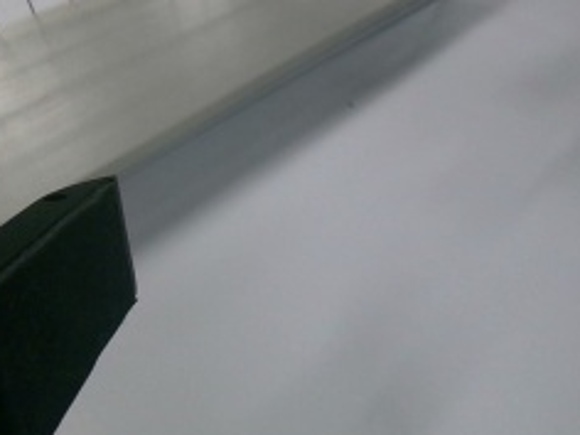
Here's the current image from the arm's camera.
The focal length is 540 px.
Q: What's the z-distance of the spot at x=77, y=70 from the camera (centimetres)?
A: The depth is 30.2cm.
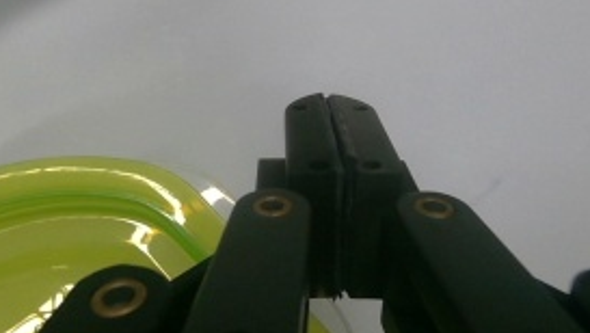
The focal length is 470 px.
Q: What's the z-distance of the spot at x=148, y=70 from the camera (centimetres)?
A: The depth is 16.2cm.
